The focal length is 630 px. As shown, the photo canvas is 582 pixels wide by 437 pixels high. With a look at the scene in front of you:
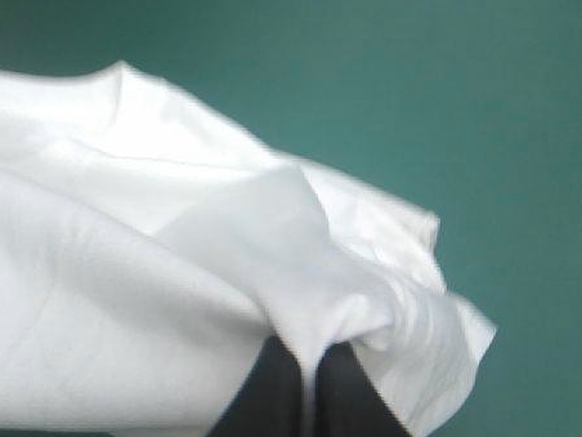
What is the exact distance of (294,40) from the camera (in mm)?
383

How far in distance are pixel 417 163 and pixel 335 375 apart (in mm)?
269

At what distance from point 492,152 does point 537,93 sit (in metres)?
0.046

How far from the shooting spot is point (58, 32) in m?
0.389

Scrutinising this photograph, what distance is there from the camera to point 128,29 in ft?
1.277

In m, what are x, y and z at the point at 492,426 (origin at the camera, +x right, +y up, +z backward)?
(0.099, -0.102, -0.314)

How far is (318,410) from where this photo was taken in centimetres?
9.8

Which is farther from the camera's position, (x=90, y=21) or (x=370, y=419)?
(x=90, y=21)

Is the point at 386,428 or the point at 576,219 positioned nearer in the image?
the point at 386,428

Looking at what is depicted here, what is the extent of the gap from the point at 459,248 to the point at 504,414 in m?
0.086

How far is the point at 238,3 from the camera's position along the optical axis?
39.2 cm

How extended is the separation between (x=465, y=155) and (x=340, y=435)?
29.3 cm

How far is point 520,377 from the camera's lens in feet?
1.048

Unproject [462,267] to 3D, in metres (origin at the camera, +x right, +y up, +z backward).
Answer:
(0.091, -0.026, -0.337)

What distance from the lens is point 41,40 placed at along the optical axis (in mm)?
388

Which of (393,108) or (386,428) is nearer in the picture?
(386,428)

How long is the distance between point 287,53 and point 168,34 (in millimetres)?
74

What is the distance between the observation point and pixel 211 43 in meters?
0.384

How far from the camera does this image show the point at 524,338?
325 mm

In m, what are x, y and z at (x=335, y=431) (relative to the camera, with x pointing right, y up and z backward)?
(0.006, -0.028, -0.086)

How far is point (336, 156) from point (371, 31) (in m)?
0.084
